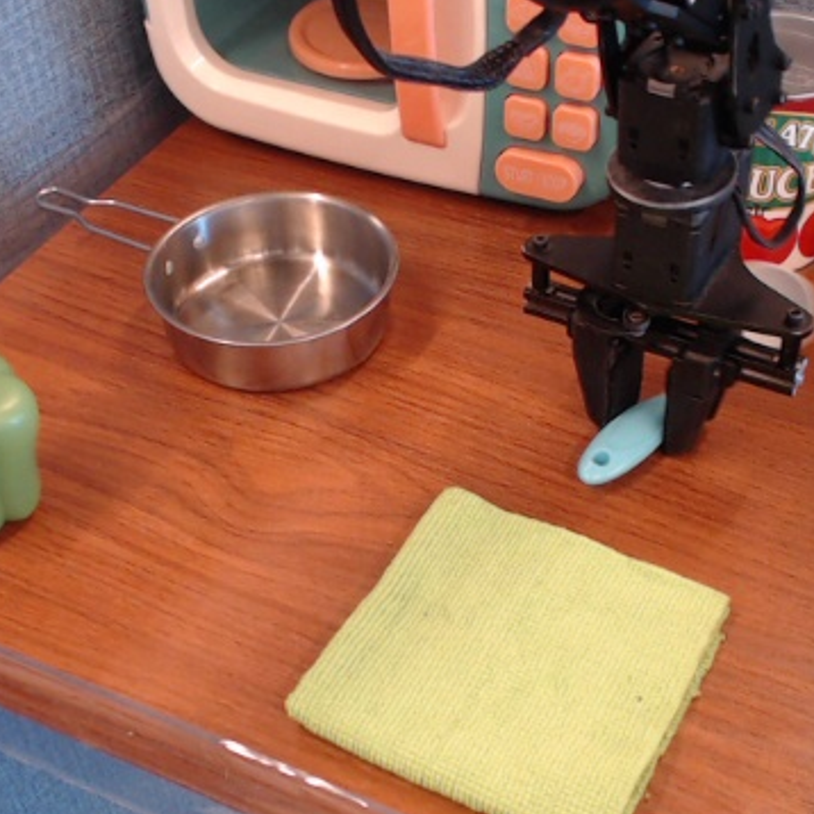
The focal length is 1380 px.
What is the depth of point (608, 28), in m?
0.324
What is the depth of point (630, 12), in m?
0.317
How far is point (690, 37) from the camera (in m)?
0.356
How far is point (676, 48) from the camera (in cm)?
35.3
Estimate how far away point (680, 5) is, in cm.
35.6
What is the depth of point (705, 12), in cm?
35.8
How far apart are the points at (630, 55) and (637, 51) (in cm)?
1.1
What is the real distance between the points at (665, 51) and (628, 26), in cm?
2.5
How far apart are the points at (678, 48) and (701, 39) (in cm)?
1.3
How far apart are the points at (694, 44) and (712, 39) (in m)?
0.011
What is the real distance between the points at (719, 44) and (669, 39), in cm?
2.8
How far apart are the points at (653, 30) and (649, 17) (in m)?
0.006
